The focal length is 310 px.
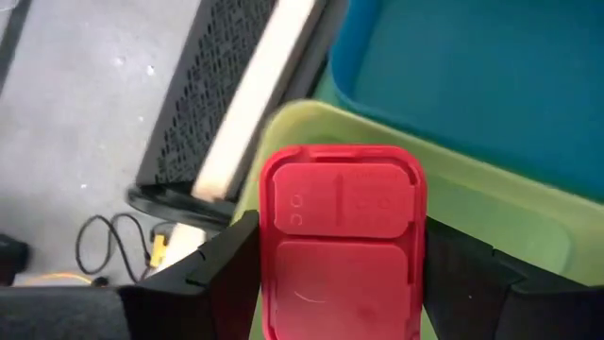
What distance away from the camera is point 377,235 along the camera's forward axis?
0.275 feet

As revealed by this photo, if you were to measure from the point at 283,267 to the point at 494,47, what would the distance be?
7.00 inches

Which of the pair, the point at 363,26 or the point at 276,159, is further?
the point at 363,26

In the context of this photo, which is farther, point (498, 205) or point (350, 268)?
point (498, 205)

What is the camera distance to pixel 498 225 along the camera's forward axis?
7.08 inches

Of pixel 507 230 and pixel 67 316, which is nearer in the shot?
pixel 67 316

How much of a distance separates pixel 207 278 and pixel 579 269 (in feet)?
0.696

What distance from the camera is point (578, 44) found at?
170 millimetres

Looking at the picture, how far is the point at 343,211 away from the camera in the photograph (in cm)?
8.4

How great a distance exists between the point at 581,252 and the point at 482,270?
0.165 meters

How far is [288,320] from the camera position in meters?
0.088

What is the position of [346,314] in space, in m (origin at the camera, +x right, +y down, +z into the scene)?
(0.012, 0.040, 0.086)

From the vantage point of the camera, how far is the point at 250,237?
8.3 cm

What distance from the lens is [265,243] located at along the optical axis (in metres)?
0.089

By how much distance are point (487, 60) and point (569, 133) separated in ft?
0.202

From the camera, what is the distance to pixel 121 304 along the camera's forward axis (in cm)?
3.6

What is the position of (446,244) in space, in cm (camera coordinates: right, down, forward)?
(3.6, 1.8, 7.8)
